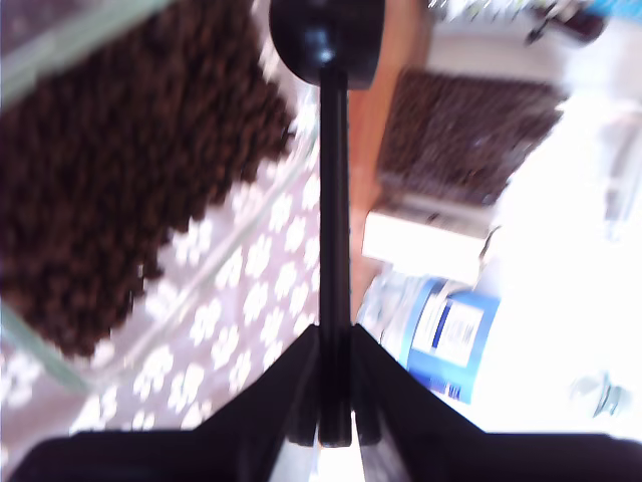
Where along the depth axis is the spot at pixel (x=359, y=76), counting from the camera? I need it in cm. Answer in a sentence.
In camera coordinates, the spot at pixel (x=359, y=76) has a depth of 15.5cm.
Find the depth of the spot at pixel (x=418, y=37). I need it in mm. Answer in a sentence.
The spot at pixel (x=418, y=37) appears at a camera distance of 563mm.
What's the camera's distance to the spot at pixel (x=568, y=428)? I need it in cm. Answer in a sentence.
The distance between the lens and the spot at pixel (x=568, y=428) is 63.6cm.
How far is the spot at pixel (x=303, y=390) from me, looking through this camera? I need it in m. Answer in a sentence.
The spot at pixel (x=303, y=390) lies at roughly 0.097m from the camera.
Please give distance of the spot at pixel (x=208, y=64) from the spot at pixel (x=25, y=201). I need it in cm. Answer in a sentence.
Going straight from the spot at pixel (x=208, y=64) to the spot at pixel (x=25, y=201) covers 10.6cm.
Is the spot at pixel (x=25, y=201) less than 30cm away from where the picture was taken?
yep
